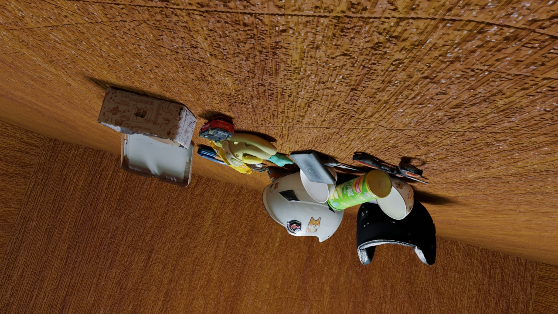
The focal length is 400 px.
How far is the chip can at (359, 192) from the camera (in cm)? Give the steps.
Edge pixels: (327, 200), (391, 181)
Actual span across the view ≈ 17.5 cm
Span in the image = sqrt((391 - 327)^2 + (200 - 181)^2) = 67 px
Distance from the camera = focal length * actual span / span in the image = 400 * 17.5 / 67 = 104.5 cm
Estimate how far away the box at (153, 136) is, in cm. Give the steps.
Edge pixels: (97, 121), (193, 144)
Actual span across the view ≈ 22.7 cm
Span in the image = sqrt((193 - 97)^2 + (144 - 121)^2) = 99 px
Distance from the camera = focal length * actual span / span in the image = 400 * 22.7 / 99 = 91.7 cm
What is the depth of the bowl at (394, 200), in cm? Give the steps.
Edge pixels: (407, 183), (387, 215)
Actual span across the view ≈ 9.8 cm
Span in the image = sqrt((407 - 387)^2 + (215 - 183)^2) = 38 px
Distance from the camera = focal length * actual span / span in the image = 400 * 9.8 / 38 = 103.2 cm
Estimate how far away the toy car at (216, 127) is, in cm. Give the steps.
Edge pixels: (200, 129), (234, 128)
Actual span across the view ≈ 7.4 cm
Span in the image = sqrt((234 - 200)^2 + (129 - 128)^2) = 34 px
Distance from the camera = focal length * actual span / span in the image = 400 * 7.4 / 34 = 87.1 cm
